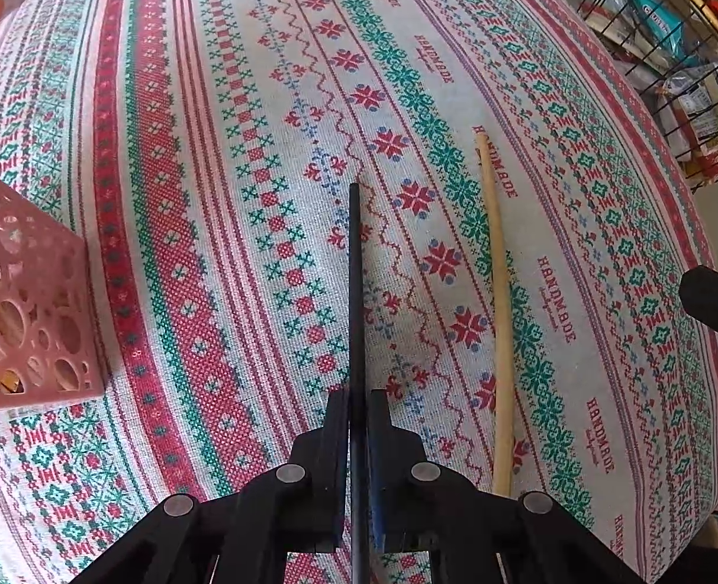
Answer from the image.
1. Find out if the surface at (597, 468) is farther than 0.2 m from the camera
No
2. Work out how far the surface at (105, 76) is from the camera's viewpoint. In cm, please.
Approx. 13.6 cm
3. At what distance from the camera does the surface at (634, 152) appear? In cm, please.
Approx. 18.0 cm
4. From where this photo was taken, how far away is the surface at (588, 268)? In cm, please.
Approx. 15.6 cm
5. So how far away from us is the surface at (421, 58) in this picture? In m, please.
Approx. 0.166 m
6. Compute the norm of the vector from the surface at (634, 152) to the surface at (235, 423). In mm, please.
Approx. 278 mm
